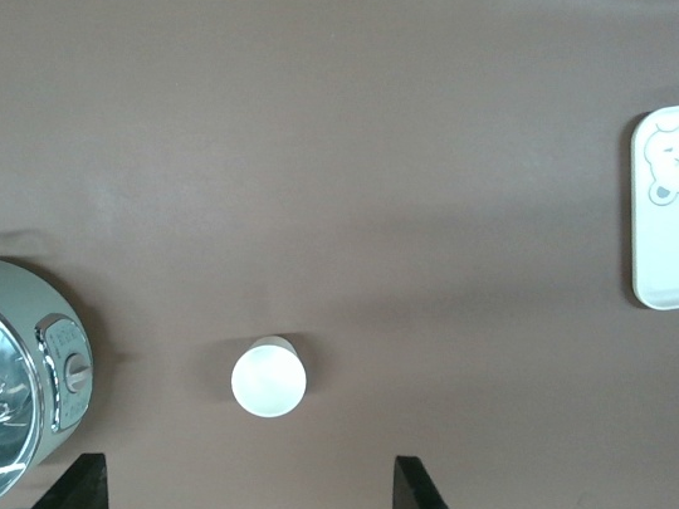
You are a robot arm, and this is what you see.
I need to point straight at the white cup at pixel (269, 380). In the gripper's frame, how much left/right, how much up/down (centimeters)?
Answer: 0.1 centimeters to the left and 5.1 centimeters down
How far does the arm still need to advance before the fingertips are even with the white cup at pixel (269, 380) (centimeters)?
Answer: 33.1 centimeters
